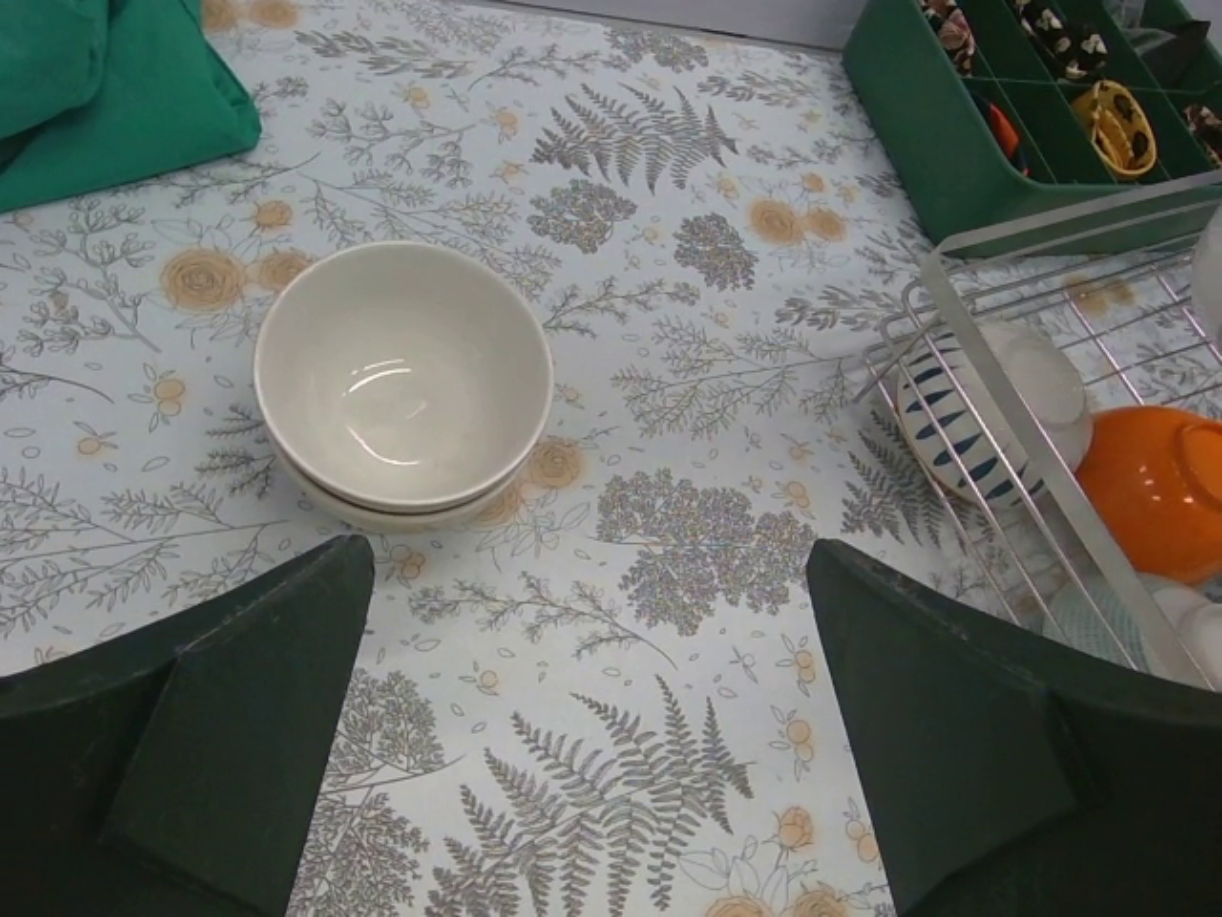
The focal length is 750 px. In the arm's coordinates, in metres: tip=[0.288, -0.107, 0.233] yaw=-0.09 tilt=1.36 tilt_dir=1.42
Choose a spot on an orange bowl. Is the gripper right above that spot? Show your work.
Orange bowl: pixel (1152, 469)
Going straight down, the gripper lands at: (456, 716)
Offset right in the picture ≈ 0.358 m
Offset up in the picture ≈ 0.134 m
Picture right, in the arm's axes = (cos(yaw), sin(yaw)) = (cos(-0.09), sin(-0.09)) = (0.996, -0.090)
Picture up, in the arm's axes = (-sin(yaw), cos(yaw)) = (0.090, 0.996)
Move = offset right · picture right + offset up · picture up = 0.358 · (0.996, -0.090) + 0.134 · (0.090, 0.996) = (0.369, 0.101) m
Target = tip + move = (0.288, -0.107) + (0.369, 0.101) = (0.657, -0.006) m
Length of the move = √(0.369² + 0.101²) = 0.383 m
Lined up (within 0.02 m)? 0.383 ≥ 0.02, so no
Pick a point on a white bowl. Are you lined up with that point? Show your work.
White bowl: pixel (405, 363)
Going straight down, the gripper lands at: (456, 716)
Offset right in the picture ≈ -0.042 m
Offset up in the picture ≈ 0.142 m
Picture right, in the arm's axes = (cos(yaw), sin(yaw)) = (cos(-0.09), sin(-0.09)) = (0.996, -0.090)
Picture up, in the arm's axes = (-sin(yaw), cos(yaw)) = (0.090, 0.996)
Move = offset right · picture right + offset up · picture up = -0.042 · (0.996, -0.090) + 0.142 · (0.090, 0.996) = (-0.029, 0.145) m
Target = tip + move = (0.288, -0.107) + (-0.029, 0.145) = (0.259, 0.038) m
Length of the move = √((-0.029)² + 0.145²) = 0.148 m
Lined up (within 0.02 m)? 0.148 ≥ 0.02, so no
